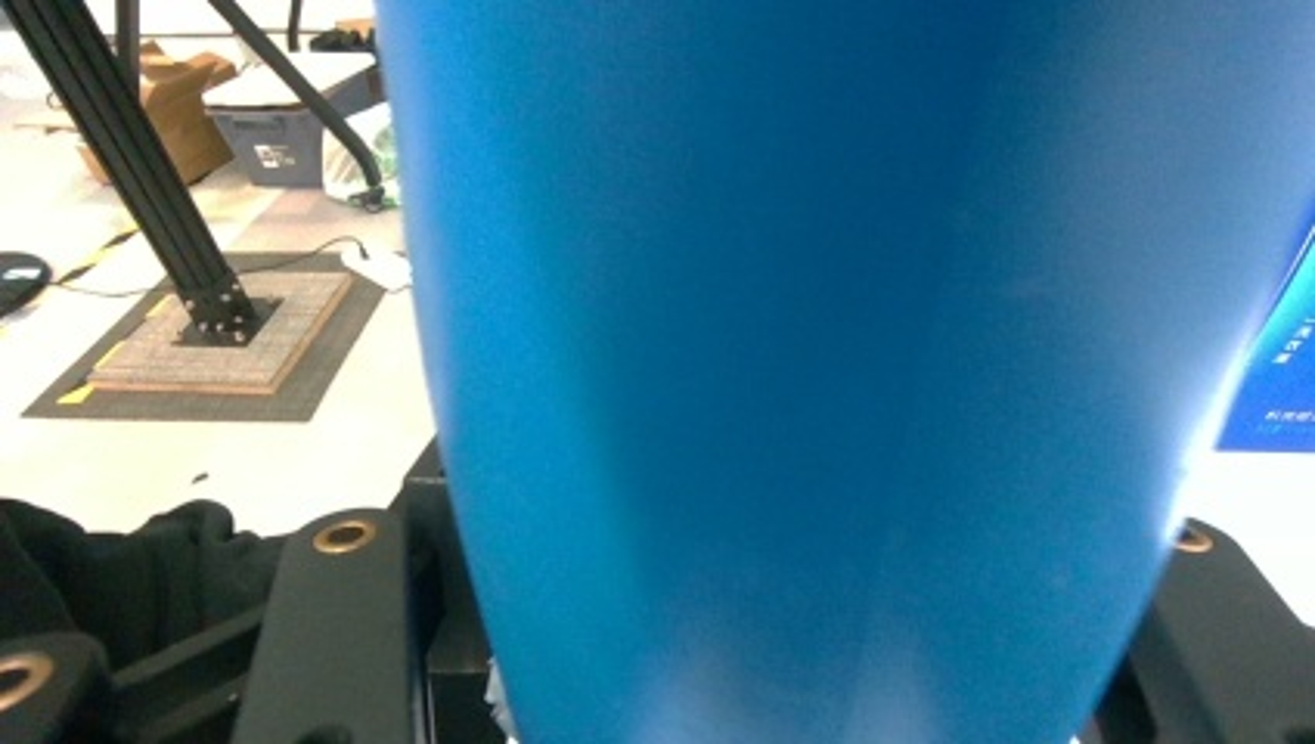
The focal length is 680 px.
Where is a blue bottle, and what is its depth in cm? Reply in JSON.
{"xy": [807, 358], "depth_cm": 4.3}
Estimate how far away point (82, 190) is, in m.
2.167
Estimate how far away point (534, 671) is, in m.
0.069
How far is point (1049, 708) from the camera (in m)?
0.065
